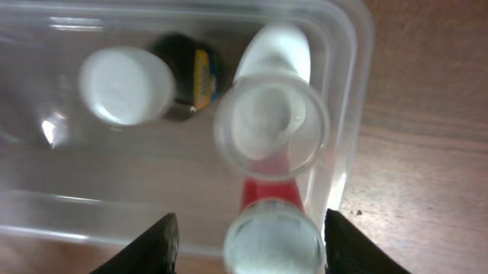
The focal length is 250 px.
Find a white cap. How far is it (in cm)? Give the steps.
Pixel: (127, 86)
Endpoints: (127, 47), (127, 125)
Size in the image = 125 - 47 = 78 px
Actual size ≈ 3.0 cm
Depth = focal length × actual size / size in the image = 250 × 3.0 / 78 = 9.6 cm
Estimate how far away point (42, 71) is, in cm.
22.0
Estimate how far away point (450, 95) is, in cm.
19.2
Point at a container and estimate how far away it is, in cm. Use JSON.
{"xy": [88, 190], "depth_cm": 25.7}
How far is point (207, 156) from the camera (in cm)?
23.0
